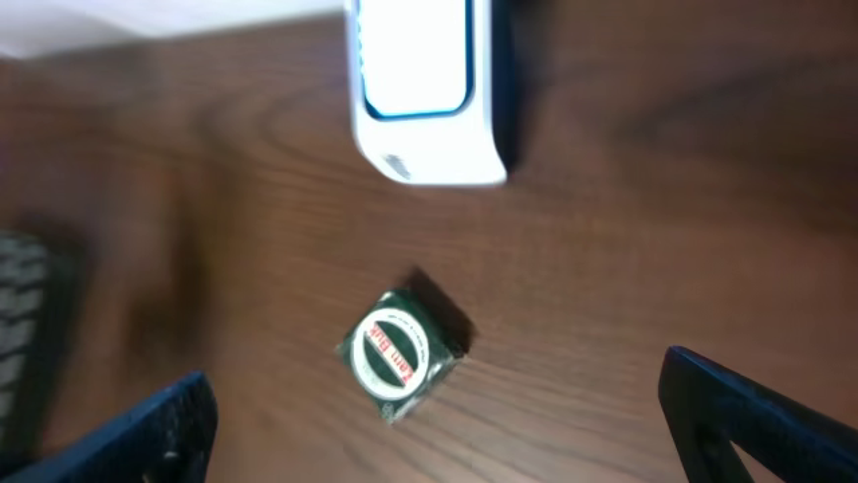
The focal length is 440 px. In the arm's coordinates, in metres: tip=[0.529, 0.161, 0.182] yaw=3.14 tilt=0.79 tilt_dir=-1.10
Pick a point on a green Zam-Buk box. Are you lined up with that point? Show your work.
Green Zam-Buk box: at (397, 353)
Going straight down, the gripper lands at: (556, 370)
Offset right in the image ≈ -0.093 m
Offset up in the image ≈ 0.010 m
Image right, in the arm's axes = (cos(yaw), sin(yaw)) = (cos(3.14), sin(3.14)) = (-1.000, 0.002)
Image up, in the arm's axes = (-sin(yaw), cos(yaw)) = (-0.002, -1.000)
Move = offset right × image right + offset up × image up = -0.093 × (-1.000, 0.002) + 0.010 × (-0.002, -1.000) = (0.093, -0.010) m
New position = tip + move = (0.529, 0.161) + (0.093, -0.010) = (0.622, 0.151) m
Length of the move = √(0.093² + (-0.010)²) = 0.094 m
Lined up (within 0.02 m)? 0.094 ≥ 0.02, so no
